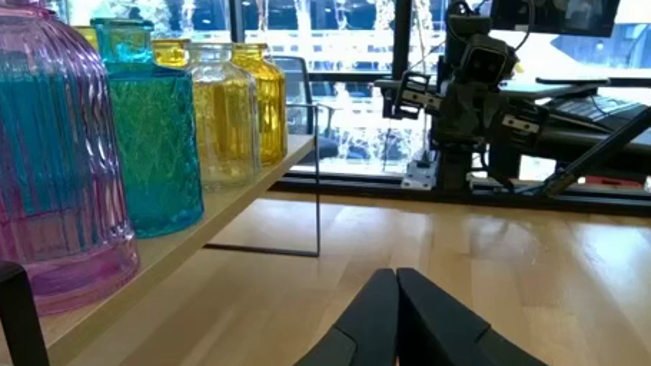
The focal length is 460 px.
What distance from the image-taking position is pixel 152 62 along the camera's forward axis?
0.945ft

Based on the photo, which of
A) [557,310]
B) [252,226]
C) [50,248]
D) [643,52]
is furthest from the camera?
[643,52]

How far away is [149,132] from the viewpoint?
0.857ft

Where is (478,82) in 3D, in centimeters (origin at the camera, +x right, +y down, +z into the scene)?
(18.8, -12.3, 56.4)

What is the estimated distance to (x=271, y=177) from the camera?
1.262ft

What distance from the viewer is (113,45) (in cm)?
28.0

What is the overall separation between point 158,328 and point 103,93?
0.879 feet

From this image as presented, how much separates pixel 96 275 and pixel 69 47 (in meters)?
0.103

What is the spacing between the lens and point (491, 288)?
480 millimetres

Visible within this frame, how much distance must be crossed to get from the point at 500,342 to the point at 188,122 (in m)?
0.241

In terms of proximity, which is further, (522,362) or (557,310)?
(557,310)

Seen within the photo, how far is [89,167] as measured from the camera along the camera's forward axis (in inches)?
8.47

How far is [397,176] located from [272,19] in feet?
4.781

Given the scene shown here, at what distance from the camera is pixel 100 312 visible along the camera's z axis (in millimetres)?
202

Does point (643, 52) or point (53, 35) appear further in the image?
point (643, 52)

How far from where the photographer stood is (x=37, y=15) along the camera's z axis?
0.713 feet

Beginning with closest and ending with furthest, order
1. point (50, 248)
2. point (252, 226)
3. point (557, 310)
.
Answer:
point (50, 248) < point (557, 310) < point (252, 226)

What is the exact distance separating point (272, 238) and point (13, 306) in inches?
17.96

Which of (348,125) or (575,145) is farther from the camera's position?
(348,125)

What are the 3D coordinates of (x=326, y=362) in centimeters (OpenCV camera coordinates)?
(0.0, 2.4, 6.1)

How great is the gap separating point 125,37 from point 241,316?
0.869ft

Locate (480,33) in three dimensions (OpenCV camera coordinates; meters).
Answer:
(0.195, -0.188, 0.582)

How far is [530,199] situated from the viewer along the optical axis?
0.713 metres
